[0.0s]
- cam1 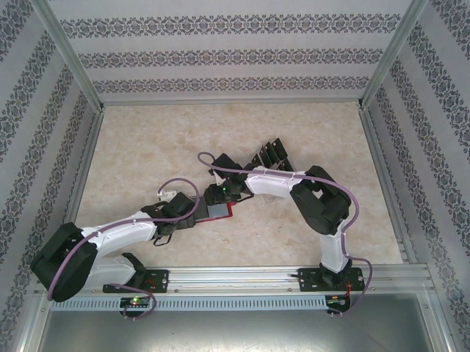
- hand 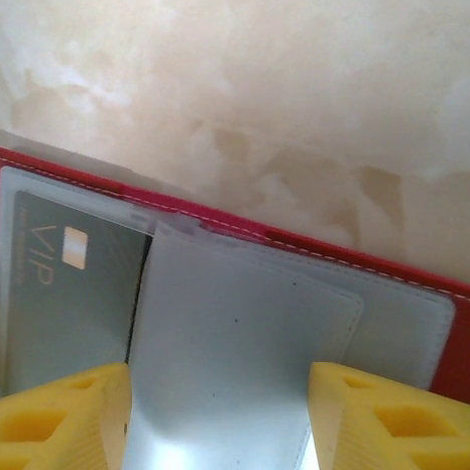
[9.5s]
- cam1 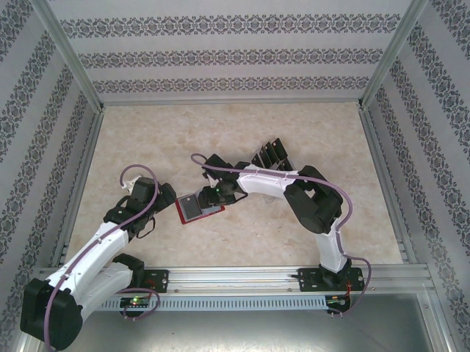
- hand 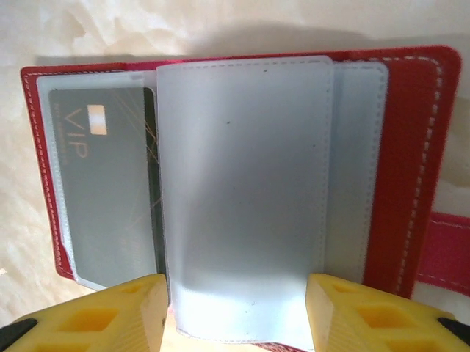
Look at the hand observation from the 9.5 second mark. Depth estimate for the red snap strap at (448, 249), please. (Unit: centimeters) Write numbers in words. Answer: eight centimetres
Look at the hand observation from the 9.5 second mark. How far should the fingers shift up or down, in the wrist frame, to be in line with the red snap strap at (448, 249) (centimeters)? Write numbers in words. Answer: two centimetres up
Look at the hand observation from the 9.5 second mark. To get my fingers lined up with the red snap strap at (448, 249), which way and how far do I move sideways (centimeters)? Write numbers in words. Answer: six centimetres right
